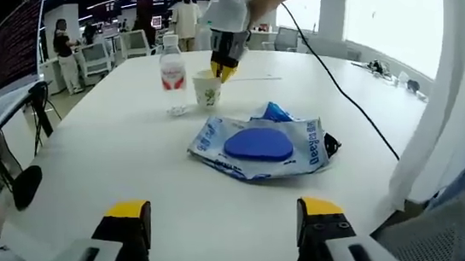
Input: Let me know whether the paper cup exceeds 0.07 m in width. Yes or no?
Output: no
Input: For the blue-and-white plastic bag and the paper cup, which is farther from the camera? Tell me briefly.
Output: The paper cup.
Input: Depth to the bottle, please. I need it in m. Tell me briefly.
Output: 0.338 m from the camera.
